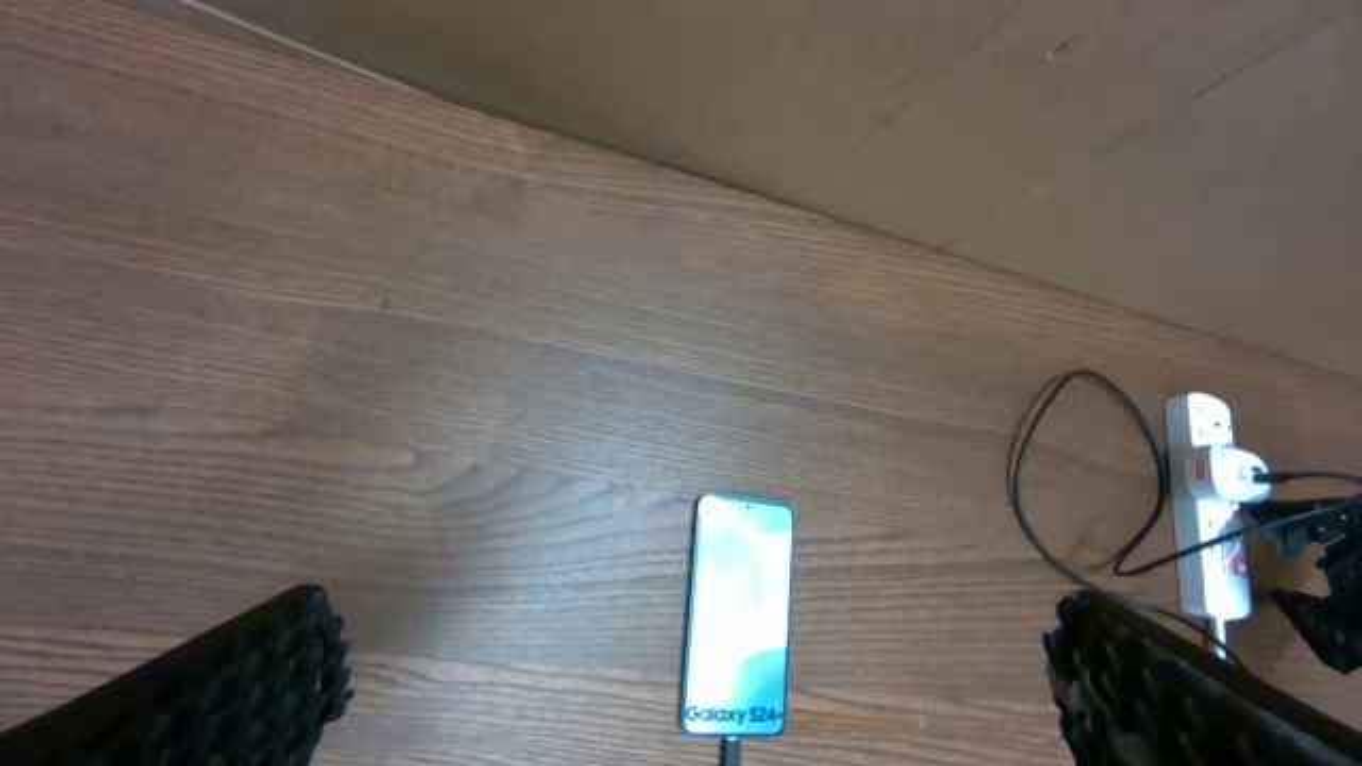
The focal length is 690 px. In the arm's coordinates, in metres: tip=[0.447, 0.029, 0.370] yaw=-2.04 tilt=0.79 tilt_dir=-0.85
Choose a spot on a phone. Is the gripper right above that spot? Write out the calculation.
Phone: pixel (735, 692)
Where the gripper would land: (471, 578)
Gap right in the picture: about 0.177 m
Gap up in the picture: about -0.073 m
Picture right, in the arm's axes = (cos(yaw), sin(yaw)) = (cos(-2.04), sin(-2.04)) = (-0.452, -0.892)
Picture up, in the arm's axes = (-sin(yaw), cos(yaw)) = (0.892, -0.452)
Move = gap right * picture right + gap up * picture up = 0.177 * (-0.452, -0.892) + (-0.073) * (0.892, -0.452) = (-0.145, -0.125) m
Target = tip + move = (0.447, 0.029) + (-0.145, -0.125) = (0.302, -0.096) m
Length of the move = sqrt((-0.145)^2 + (-0.125)^2) = 0.191 m
Lined up (within 0.02 m)? 0.191 >= 0.02, so no
